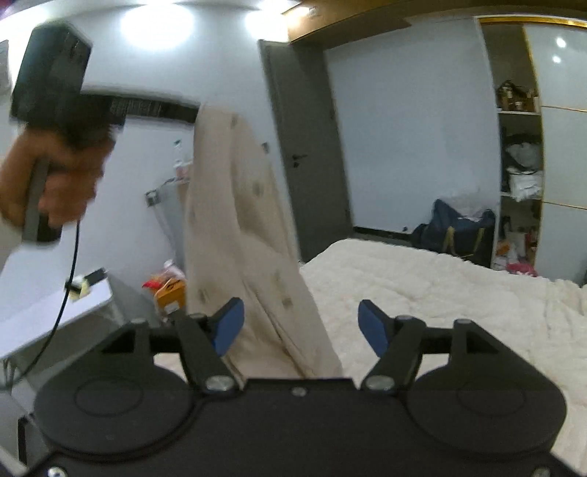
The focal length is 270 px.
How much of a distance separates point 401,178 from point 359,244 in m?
1.22

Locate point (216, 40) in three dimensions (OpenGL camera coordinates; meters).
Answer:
(-0.671, 1.627, -1.643)

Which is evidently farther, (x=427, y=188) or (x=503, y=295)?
(x=427, y=188)

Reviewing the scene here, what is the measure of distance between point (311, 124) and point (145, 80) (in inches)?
62.01

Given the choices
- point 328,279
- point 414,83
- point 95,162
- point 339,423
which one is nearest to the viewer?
point 339,423

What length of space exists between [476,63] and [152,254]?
2.72m

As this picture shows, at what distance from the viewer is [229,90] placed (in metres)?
1.84

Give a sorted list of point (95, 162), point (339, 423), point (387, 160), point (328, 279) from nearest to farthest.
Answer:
point (339, 423) → point (95, 162) → point (328, 279) → point (387, 160)

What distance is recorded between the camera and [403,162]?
89.67 inches

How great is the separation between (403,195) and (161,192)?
2.03m

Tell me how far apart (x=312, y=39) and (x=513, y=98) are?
189.0 centimetres

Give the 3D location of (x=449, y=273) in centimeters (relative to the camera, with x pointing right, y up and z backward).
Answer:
(66.2, -12.0, -109.3)

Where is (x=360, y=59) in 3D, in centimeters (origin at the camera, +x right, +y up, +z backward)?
(56.7, 179.4, -214.0)

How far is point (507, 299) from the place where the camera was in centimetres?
84.0

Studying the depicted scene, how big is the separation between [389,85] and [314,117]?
797mm

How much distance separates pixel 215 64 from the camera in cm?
169.9

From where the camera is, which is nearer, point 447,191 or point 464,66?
point 464,66

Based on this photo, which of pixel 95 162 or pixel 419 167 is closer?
pixel 95 162

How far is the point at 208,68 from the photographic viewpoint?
167.8 centimetres

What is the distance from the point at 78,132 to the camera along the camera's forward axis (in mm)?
143

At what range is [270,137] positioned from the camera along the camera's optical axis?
2.19 meters

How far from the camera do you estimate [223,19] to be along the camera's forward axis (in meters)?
1.61

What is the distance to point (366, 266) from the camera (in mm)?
1302
